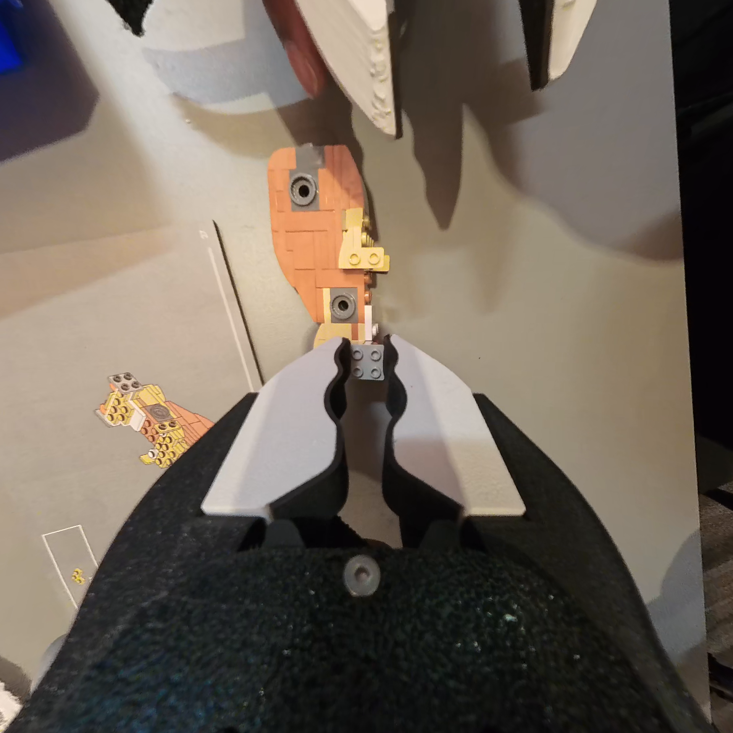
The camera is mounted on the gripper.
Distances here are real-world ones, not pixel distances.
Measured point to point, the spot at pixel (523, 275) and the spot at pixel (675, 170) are 4.4 in apart.
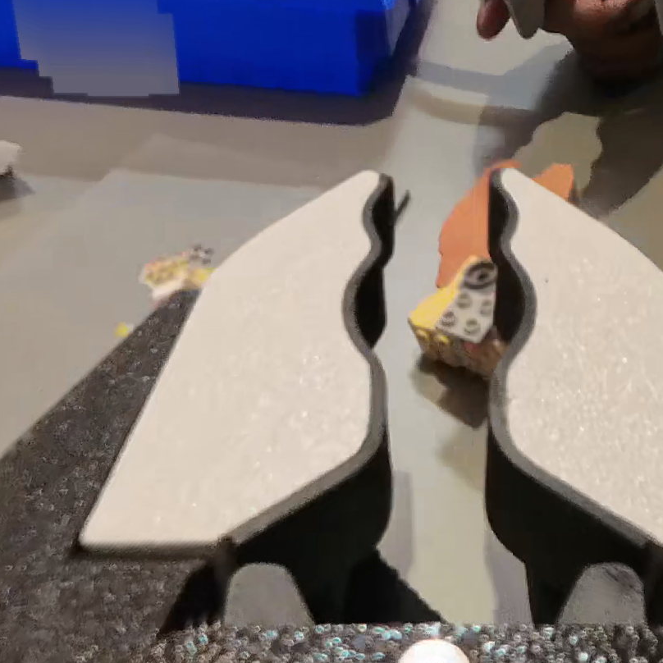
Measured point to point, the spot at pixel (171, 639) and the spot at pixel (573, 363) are 2.0 in apart.
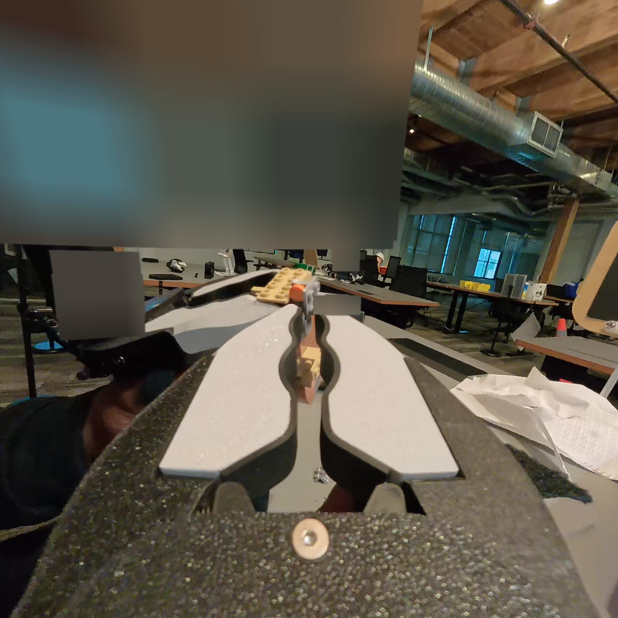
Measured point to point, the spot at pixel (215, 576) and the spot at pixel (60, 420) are 10.3 in apart.
